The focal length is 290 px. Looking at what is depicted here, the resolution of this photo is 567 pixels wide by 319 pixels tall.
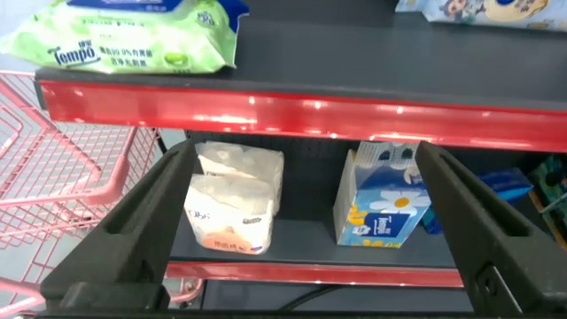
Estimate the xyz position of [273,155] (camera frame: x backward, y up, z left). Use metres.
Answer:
(-0.546, 0.008, 0.018)

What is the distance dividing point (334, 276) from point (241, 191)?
273 mm

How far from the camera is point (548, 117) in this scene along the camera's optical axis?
0.907 feet

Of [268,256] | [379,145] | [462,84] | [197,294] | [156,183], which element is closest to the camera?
[156,183]

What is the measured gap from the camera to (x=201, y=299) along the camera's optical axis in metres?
0.947

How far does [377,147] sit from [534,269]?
408 mm

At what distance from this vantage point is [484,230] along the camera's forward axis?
0.083m

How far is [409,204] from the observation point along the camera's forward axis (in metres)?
0.499

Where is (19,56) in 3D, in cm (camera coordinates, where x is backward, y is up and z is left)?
(-25.9, 9.2, 23.4)

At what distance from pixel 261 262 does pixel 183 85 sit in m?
0.432

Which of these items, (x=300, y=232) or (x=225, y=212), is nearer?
(x=225, y=212)

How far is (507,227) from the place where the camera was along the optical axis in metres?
0.084

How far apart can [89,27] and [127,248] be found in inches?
10.19

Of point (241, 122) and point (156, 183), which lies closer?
point (156, 183)

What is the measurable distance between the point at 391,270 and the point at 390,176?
9.18 inches

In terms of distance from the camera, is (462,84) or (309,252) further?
(309,252)

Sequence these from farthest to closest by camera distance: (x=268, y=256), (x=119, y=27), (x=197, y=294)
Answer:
1. (x=197, y=294)
2. (x=268, y=256)
3. (x=119, y=27)

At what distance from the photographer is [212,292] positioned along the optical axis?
0.941m

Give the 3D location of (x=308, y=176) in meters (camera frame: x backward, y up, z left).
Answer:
(-0.734, -0.043, -0.065)

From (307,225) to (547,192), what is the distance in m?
0.564

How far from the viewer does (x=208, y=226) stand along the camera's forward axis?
0.540 meters

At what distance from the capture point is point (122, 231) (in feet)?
0.272

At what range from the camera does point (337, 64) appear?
308 millimetres
